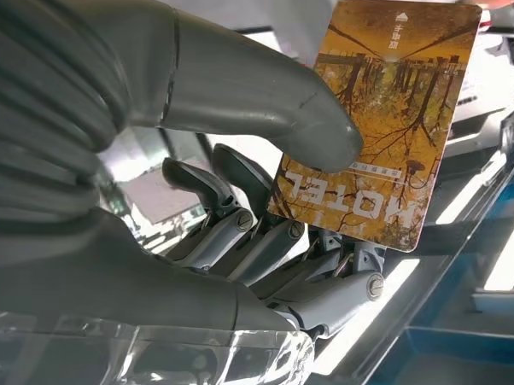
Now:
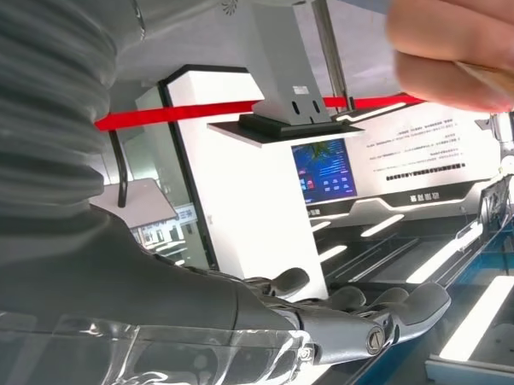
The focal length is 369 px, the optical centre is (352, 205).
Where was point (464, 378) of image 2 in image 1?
[513, 305]
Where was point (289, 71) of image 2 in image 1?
[317, 22]
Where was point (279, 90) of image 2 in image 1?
[312, 44]
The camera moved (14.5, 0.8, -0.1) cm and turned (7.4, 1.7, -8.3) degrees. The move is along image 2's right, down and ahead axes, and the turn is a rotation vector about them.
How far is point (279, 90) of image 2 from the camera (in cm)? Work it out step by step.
Match in image 1: (312, 44)
Lens distortion: small
Corrected for the turn = (312, 44) rotated by (-7.4, -1.7, 8.3) degrees = (322, 93)
Parallax in x = 322 - 279 = 43 px
Pixels from centre = 322 - 352 = -30 px
Depth = (focal length · move right - pixels from centre · move ahead) / parallax = (369 · 14.5 - (-30) · (-0.1)) / 43 = (5350.5 - 3) / 43 = 5347.5 / 43 = 124.4 cm
